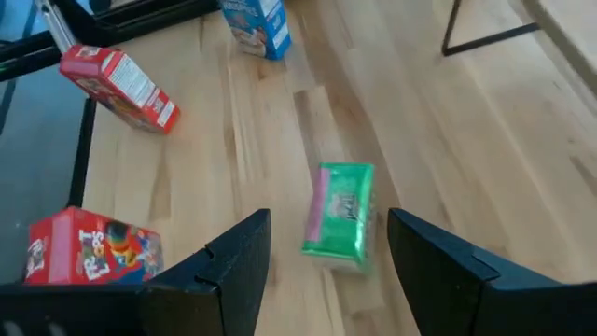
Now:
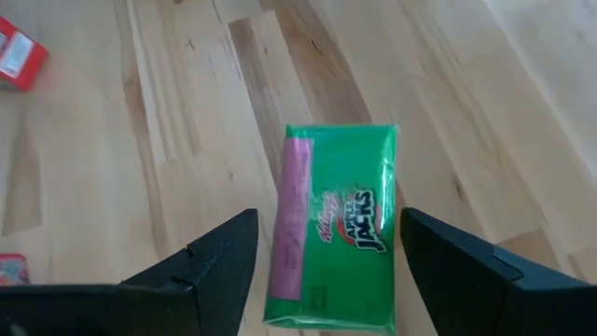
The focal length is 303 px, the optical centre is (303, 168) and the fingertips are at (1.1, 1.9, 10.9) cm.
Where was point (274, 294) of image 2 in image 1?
[309, 238]
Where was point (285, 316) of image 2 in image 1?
[312, 250]
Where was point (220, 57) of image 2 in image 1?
[286, 116]
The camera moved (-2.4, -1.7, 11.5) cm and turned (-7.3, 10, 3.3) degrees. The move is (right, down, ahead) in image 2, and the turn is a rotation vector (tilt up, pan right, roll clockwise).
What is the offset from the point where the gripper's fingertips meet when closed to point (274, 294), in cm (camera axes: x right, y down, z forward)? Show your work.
Same point in image 1: (309, 238)
Lens distortion: small
Corrected for the turn = (309, 238) rotated by (7.3, -10, -3.3) degrees = (259, 200)
Disparity in y = 200 - 294 = -94 px
Pixels from centre = 200 - 168 = 32 px
Depth = (focal length × move down - pixels from centre × move ahead) / disparity = (303 × (-1.7) - 32 × 11.5) / (-94) = (-515.1 - 368) / (-94) = -883.1 / (-94) = 9.4 cm
Right of the camera = (x - centre x) × depth / focal length = (274 - 303) × 9.4 / 303 = -0.9 cm
Down from the camera = (y - centre y) × depth / focal length = (294 - 168) × 9.4 / 303 = 3.9 cm
From the fingertips = (right, down, depth) - fingertips = (-0.9, 3.9, 9.4) - (1.1, 1.9, 10.9) = (-2.0, 2.0, -1.5) cm
Between the fingers? maybe
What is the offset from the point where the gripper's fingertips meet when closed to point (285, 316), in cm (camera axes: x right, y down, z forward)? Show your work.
Same point in image 1: (312, 250)
Lens distortion: small
Corrected for the turn = (312, 250) rotated by (7.3, -10, -3.3) degrees = (263, 211)
Disparity in y = 211 - 316 = -105 px
Pixels from centre = 211 - 168 = 43 px
Depth = (focal length × move down - pixels from centre × move ahead) / disparity = (303 × (-1.7) - 43 × 11.5) / (-105) = (-515.1 - 494.5) / (-105) = -1009.6 / (-105) = 9.6 cm
Right of the camera = (x - centre x) × depth / focal length = (285 - 303) × 9.6 / 303 = -0.6 cm
Down from the camera = (y - centre y) × depth / focal length = (316 - 168) × 9.6 / 303 = 4.7 cm
From the fingertips = (right, down, depth) - fingertips = (-0.6, 4.7, 9.6) - (1.1, 1.9, 10.9) = (-1.7, 2.8, -1.3) cm
Between the fingers? no
